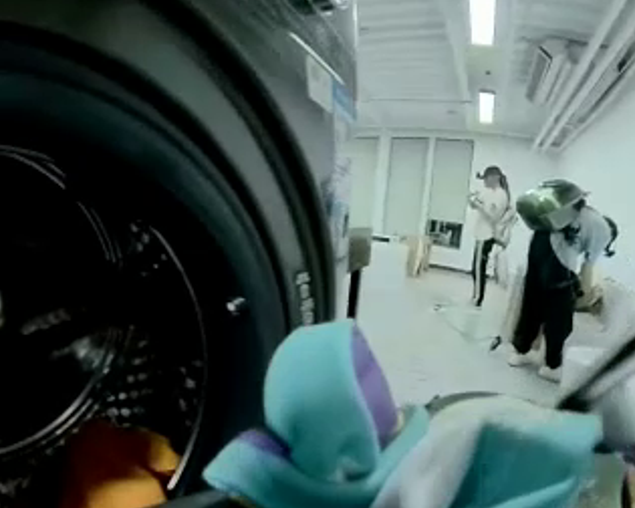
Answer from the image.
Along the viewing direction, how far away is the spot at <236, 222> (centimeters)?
17.9 centimeters.
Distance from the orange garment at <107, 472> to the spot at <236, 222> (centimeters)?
Looks like 27.0 centimeters.
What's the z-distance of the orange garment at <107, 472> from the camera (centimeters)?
Approximately 20.9 centimeters.
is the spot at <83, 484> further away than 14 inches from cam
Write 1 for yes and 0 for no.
0
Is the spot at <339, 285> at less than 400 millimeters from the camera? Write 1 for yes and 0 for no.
1
